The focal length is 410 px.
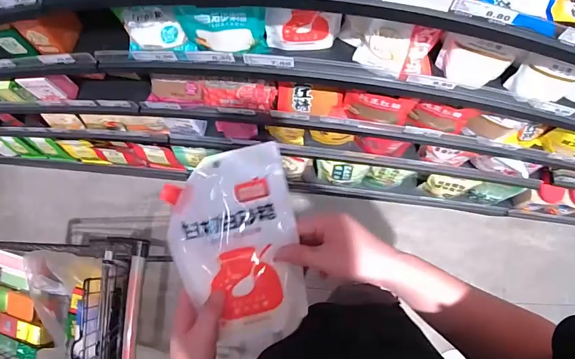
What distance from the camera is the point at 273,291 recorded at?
18.21 inches

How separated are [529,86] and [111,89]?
99.0 cm

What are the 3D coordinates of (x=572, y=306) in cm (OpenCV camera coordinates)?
(107.3, 46.3, 122.8)

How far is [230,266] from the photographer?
456mm

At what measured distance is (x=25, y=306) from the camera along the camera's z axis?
976mm

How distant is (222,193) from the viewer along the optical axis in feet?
1.493

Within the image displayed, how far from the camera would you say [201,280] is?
0.448m

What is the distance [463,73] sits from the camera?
69.2 cm

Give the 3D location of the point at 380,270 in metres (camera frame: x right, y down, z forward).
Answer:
(0.099, 0.096, 0.422)

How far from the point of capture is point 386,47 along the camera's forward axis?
0.666 m

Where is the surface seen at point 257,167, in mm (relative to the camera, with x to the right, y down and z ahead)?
(-34, -13, 465)

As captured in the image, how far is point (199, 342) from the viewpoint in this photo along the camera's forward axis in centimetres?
41.7

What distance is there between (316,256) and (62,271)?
2.418 ft

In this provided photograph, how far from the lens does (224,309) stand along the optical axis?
1.445 ft
